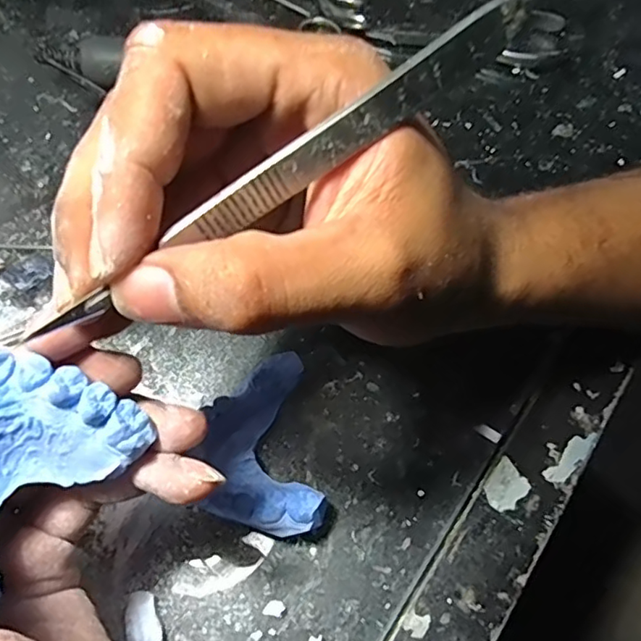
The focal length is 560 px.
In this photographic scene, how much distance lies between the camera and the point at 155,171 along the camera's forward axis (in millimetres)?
121

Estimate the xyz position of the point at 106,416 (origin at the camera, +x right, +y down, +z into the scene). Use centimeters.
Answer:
(-5.4, 2.4, 14.1)

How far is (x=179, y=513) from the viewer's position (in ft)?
0.728

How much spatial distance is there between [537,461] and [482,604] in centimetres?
6.3

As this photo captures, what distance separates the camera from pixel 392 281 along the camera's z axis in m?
0.130

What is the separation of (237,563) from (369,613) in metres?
0.053

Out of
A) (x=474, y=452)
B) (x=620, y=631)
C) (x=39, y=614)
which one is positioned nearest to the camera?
(x=39, y=614)

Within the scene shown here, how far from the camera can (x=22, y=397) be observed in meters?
0.135

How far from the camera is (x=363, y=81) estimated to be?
0.132 m

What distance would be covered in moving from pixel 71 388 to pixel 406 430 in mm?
148

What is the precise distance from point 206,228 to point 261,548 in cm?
14.1

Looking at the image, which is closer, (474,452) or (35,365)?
(35,365)

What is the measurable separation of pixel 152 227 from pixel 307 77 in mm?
48

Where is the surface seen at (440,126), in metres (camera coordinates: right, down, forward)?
(0.071, -0.114, 0.335)

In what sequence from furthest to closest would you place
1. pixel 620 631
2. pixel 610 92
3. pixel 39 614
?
pixel 620 631, pixel 610 92, pixel 39 614

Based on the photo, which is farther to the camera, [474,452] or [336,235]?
[474,452]

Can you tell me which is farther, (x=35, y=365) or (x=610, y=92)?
(x=610, y=92)

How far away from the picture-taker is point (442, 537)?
0.727ft

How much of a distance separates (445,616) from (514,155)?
24.3cm

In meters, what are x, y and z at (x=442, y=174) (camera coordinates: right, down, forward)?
(0.032, -0.038, 0.147)

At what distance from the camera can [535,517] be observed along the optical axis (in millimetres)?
226

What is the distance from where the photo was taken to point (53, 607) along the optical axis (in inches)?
5.82

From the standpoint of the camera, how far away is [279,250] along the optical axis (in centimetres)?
11.8
